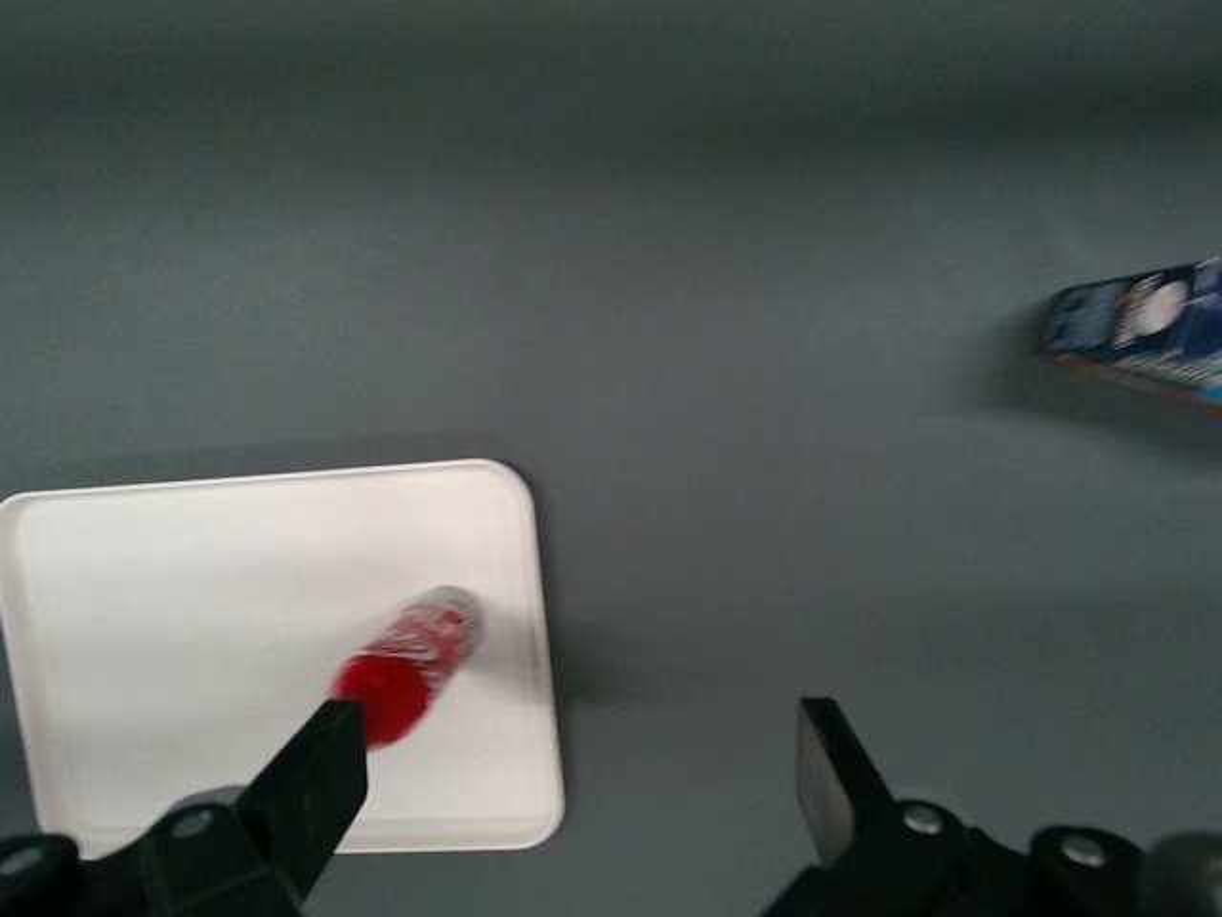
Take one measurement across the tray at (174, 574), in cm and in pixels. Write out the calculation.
Actual span ~ 37.5 cm
Edges: (13, 690), (548, 650)
Span in pixels = sqrt((548 - 13)**2 + (690 - 650)**2) = 536 px
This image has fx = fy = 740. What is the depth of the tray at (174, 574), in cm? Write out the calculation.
Depth = focal length * actual span / span in pixels = 740 * 37.5 / 536 = 51.8 cm
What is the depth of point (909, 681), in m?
0.466
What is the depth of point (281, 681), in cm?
49.2
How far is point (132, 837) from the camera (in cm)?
51.5
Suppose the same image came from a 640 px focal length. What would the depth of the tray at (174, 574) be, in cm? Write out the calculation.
Depth = focal length * actual span / span in pixels = 640 * 37.5 / 536 = 44.8 cm
